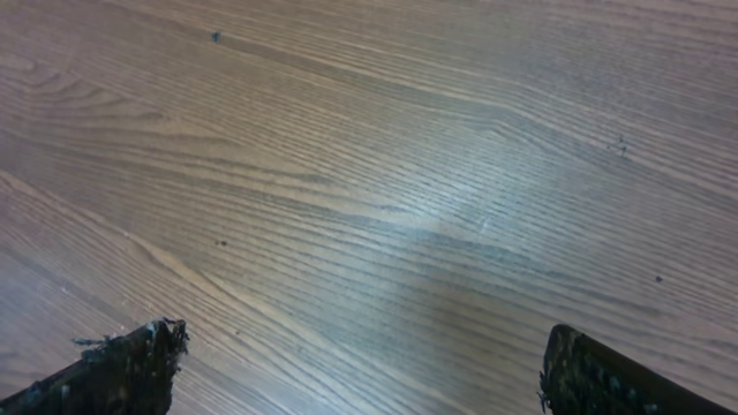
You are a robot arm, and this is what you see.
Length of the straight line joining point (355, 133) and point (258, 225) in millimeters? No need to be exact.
117 mm
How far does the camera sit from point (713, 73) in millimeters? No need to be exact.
261 mm
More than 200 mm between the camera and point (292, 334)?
yes
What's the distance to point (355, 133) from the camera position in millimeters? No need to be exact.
318 mm
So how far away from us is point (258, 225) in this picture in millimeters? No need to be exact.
331 mm
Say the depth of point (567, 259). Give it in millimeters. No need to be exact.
272 mm
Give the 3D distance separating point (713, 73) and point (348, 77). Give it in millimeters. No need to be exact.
267 mm
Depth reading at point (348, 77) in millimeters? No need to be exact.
324 mm
